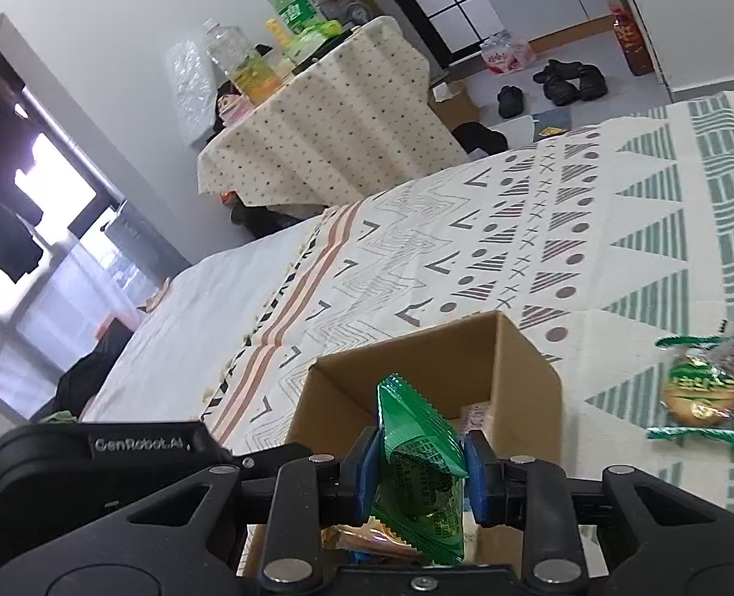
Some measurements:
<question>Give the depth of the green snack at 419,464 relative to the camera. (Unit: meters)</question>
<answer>The camera is 0.119 meters from the green snack at 419,464.</answer>
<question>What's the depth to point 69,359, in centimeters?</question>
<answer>The depth is 226.7 centimeters.</answer>
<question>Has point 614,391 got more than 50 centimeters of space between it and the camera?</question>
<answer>No.</answer>
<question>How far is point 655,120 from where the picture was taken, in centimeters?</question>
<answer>Estimated at 42.6 centimeters.</answer>
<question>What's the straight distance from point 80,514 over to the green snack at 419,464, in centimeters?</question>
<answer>Around 12.0 centimeters.</answer>
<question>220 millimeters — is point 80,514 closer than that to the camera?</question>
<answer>Yes.</answer>
